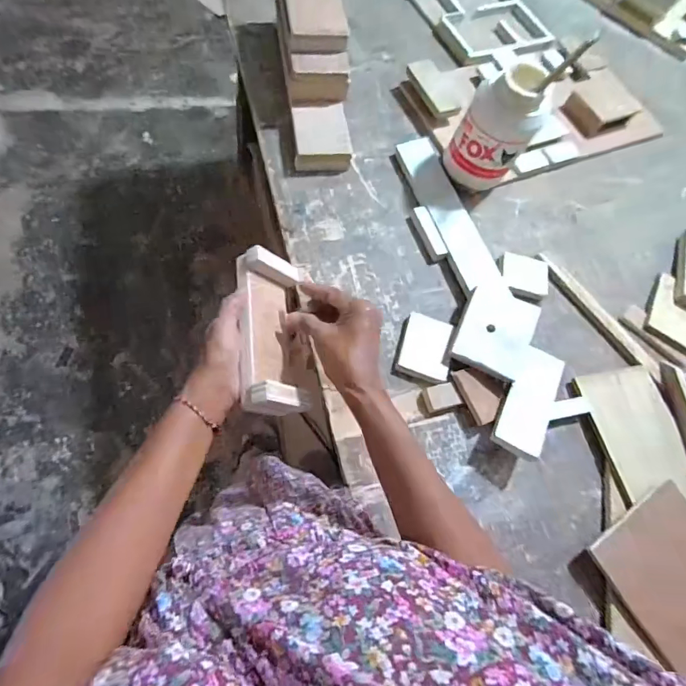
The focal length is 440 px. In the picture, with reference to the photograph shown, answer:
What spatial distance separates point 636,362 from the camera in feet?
2.011

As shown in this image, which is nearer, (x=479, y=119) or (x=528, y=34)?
(x=479, y=119)

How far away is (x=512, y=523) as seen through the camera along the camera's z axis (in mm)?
530

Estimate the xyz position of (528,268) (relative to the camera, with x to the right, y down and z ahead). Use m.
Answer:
(0.260, -0.110, 0.630)

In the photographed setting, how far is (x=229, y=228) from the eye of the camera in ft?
6.236

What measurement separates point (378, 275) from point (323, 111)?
275mm

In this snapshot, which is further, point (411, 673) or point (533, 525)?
point (533, 525)

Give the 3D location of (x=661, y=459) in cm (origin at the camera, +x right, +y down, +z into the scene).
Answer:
(37.2, 13.1, 55.8)

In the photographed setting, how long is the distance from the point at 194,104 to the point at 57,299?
103.5 cm

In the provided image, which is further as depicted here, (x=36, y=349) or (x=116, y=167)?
(x=116, y=167)

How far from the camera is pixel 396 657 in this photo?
235mm

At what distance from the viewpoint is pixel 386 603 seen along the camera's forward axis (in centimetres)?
25.8

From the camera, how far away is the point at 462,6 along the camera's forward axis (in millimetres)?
827

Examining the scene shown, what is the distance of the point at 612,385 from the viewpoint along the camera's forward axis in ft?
1.923

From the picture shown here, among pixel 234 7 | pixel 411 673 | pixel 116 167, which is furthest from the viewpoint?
pixel 116 167

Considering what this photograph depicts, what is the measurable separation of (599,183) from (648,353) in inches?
12.73

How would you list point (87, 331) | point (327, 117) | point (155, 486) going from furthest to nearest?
point (87, 331), point (327, 117), point (155, 486)

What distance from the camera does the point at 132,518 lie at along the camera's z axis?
0.327m

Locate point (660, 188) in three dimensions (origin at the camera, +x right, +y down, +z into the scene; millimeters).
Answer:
(525, -262, 742)

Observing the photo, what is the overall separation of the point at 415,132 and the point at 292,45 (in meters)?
0.238

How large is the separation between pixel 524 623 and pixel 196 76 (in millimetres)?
2223

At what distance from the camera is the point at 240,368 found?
1.325 ft

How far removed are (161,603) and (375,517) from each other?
0.821 feet
